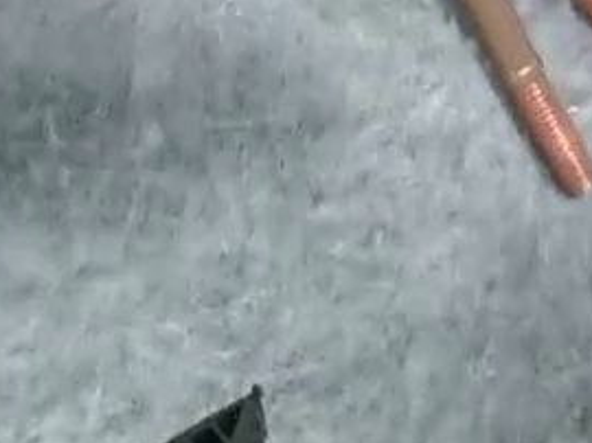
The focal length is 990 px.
What depth would a depth sensor at the camera report for the point at (x=380, y=185) in m?
Answer: Approximately 0.214 m
Work out how far the point at (x=211, y=91) is from the camera's viewpoint. I need it in m.
Answer: Approximately 0.213 m
Which is closer to the camera if you compare the point at (x=507, y=387) and the point at (x=246, y=439)?
Answer: The point at (x=246, y=439)
